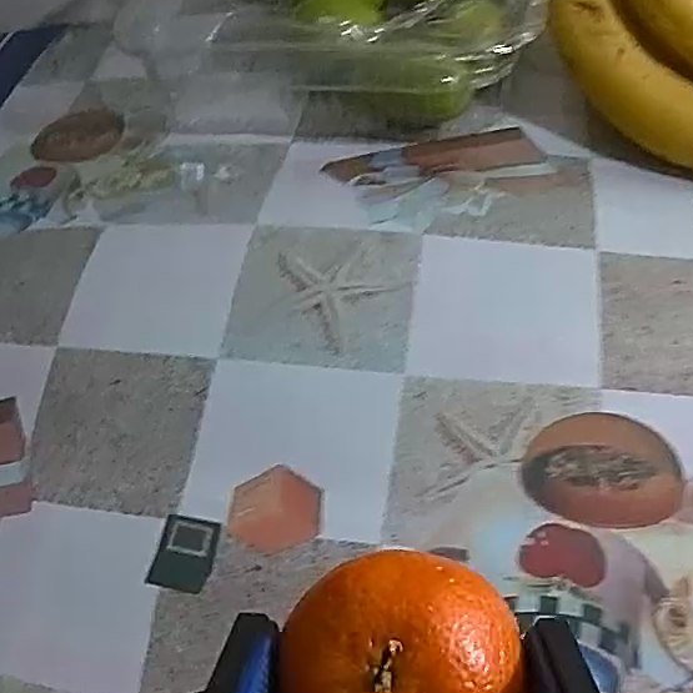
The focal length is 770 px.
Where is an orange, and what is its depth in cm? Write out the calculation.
Pixel: (396, 659)
Edge pixels: (277, 674), (522, 674)
Span in pixels = 522 - 277 = 245 px
Actual span: about 3.5 cm
Depth = focal length * actual span / span in pixels = 770 * 3.5 / 245 = 11.0 cm
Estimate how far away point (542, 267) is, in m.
0.275
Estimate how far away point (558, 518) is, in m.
0.230
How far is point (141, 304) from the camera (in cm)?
27.9
